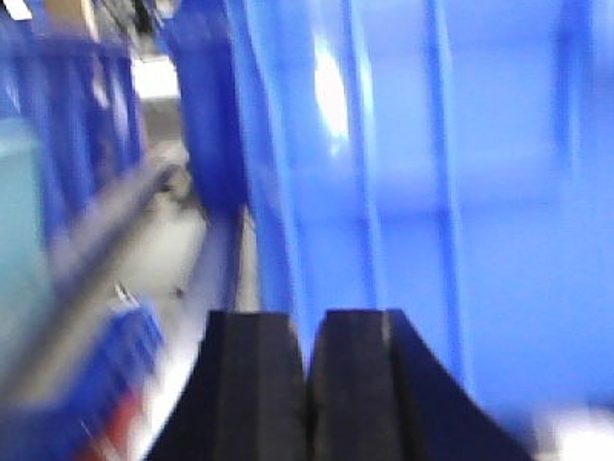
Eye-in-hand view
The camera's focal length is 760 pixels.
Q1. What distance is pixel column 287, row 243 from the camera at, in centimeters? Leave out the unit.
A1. 25.8

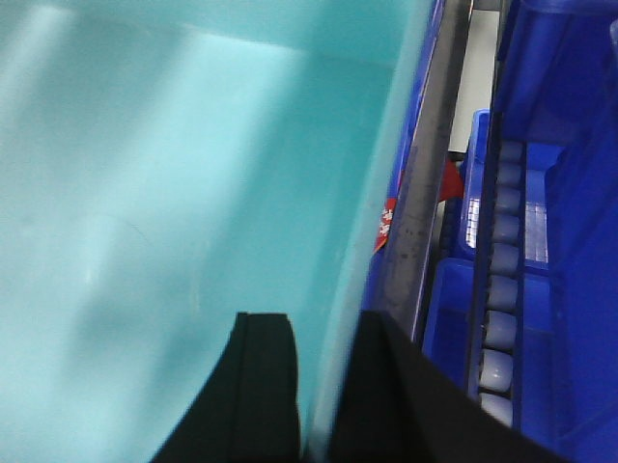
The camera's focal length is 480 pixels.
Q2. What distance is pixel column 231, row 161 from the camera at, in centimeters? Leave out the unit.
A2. 21.9

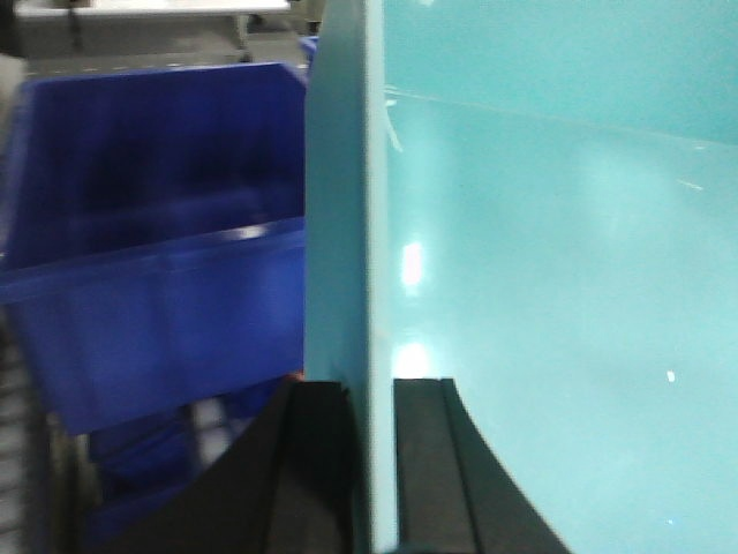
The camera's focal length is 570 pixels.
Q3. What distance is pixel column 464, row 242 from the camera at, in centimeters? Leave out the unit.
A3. 22.7

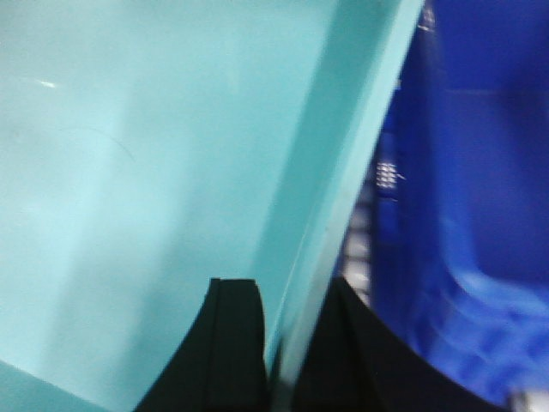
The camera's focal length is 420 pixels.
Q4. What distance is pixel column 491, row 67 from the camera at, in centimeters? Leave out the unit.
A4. 54.6

